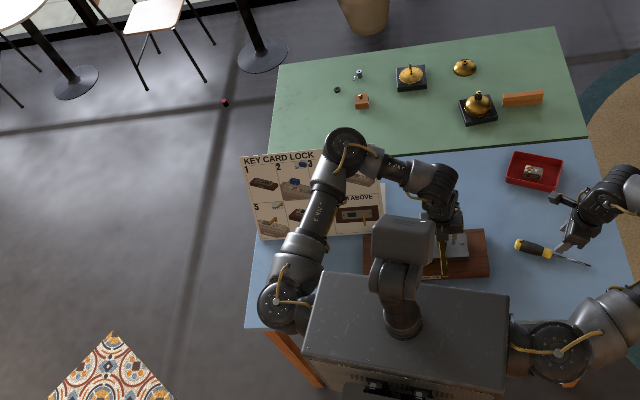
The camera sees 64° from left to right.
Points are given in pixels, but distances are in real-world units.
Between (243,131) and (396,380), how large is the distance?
248.8 cm

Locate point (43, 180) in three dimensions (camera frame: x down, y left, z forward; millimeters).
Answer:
(-129, 1827, 3358)

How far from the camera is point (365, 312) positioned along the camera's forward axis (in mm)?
943

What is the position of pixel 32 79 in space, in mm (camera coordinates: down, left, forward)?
(-958, 2286, 4040)

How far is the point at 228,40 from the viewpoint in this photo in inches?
147.65

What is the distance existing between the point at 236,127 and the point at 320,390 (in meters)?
1.73

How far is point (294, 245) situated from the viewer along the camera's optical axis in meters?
1.08

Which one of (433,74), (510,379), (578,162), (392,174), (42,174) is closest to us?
(392,174)

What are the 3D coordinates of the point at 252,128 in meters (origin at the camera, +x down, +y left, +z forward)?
(-0.449, 0.424, 3.193)

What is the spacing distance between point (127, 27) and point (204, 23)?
764 millimetres

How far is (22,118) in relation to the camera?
3.79 meters

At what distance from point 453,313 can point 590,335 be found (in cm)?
22.1

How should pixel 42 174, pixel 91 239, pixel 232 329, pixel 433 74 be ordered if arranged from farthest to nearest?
1. pixel 42 174
2. pixel 91 239
3. pixel 232 329
4. pixel 433 74

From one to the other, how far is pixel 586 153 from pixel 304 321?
113.0 centimetres

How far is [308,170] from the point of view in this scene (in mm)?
1550

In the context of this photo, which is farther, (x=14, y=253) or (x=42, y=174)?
(x=42, y=174)

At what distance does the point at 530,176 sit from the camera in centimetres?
159.0

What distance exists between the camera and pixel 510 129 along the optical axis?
5.654 ft

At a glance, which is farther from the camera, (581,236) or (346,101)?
(346,101)

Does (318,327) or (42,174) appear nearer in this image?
(318,327)

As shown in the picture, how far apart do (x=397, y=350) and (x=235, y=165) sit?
7.557 feet

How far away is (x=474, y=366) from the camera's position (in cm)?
84.9

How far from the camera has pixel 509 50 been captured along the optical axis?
75.74 inches
